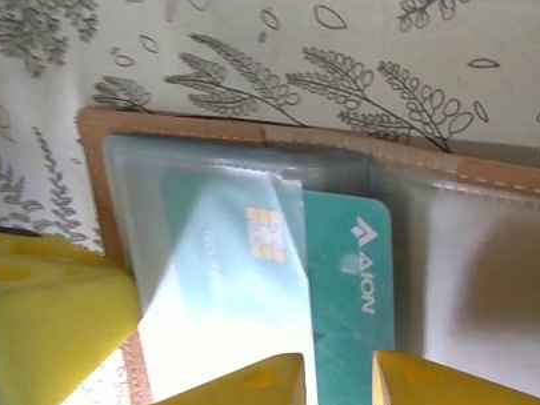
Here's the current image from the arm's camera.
The teal credit card seen at (x=350, y=259) lies at roughly 95mm from the camera.
The spot at (x=344, y=128) lies at roughly 101mm from the camera.
The spot at (x=292, y=281) lies at roughly 107mm from the camera.
The spot at (x=103, y=396) lies at roughly 199mm from the camera.
